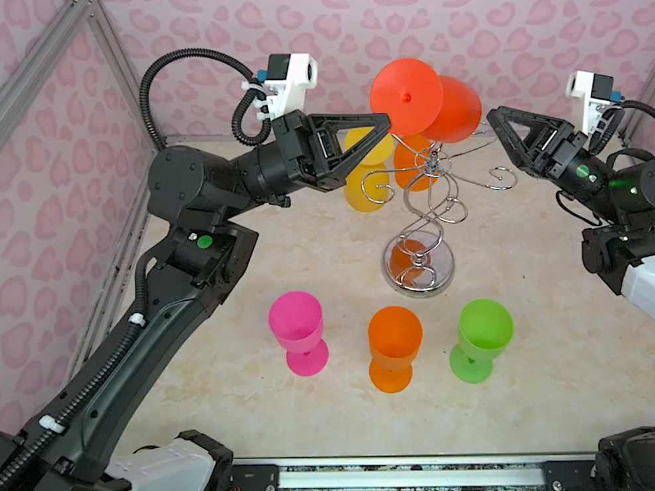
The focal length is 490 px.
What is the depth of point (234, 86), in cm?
114.9
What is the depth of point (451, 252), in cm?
100.5
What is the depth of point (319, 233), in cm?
105.1
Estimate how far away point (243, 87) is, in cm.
52.0
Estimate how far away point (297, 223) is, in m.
1.074
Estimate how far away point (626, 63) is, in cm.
111.2
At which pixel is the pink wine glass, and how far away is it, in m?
(296, 319), 0.792 m
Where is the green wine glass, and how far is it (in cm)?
(486, 330), 80.7 cm
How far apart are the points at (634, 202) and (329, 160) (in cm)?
33.8
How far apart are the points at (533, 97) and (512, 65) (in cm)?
11.4
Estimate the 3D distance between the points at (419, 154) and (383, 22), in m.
0.400
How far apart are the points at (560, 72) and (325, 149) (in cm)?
83.1
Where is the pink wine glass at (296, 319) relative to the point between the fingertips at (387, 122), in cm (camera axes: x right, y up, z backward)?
-13.5, -28.2, -30.0
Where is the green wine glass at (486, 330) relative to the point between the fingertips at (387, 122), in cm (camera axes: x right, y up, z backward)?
17.5, -30.4, -31.5
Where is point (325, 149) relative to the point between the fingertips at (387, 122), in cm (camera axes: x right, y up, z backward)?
-6.2, -2.7, 0.2
